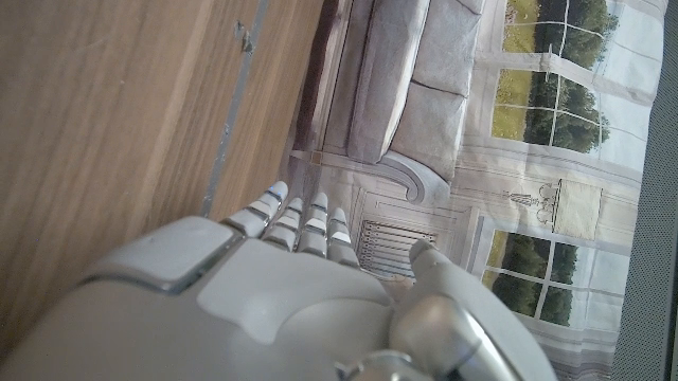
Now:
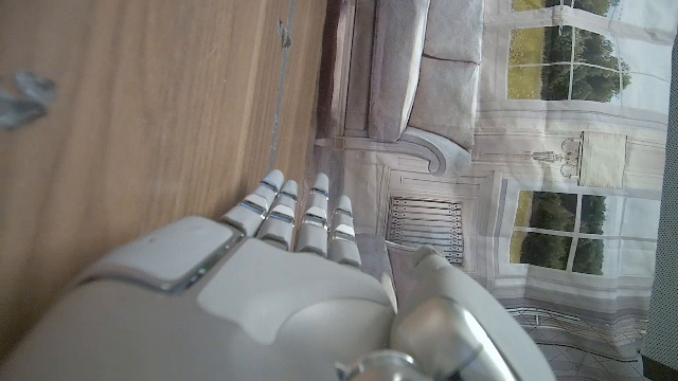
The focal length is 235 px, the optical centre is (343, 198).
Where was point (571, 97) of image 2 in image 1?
[552, 144]
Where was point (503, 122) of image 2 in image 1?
[485, 158]
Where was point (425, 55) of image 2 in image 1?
[414, 81]
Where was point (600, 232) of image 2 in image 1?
[569, 282]
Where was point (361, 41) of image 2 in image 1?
[350, 58]
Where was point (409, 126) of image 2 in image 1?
[391, 150]
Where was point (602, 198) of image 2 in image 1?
[574, 248]
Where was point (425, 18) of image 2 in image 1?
[417, 44]
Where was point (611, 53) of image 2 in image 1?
[593, 106]
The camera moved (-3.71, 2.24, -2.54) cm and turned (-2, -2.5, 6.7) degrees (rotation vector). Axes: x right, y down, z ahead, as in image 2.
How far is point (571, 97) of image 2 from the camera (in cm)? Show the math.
Same point in image 1: (552, 144)
Lens distortion: small, but non-square pixels can throw off triangulation
Depth by eye ~ 51.9 cm
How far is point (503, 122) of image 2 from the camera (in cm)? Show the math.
Same point in image 1: (485, 158)
Lens distortion: small
Without the rotation = (485, 158) rotated by (2, 2.5, -6.7) degrees = (494, 131)
Disparity in x = 494 - 503 = -9 px, too small to triangulate
Depth by eye ~ 53.9 cm
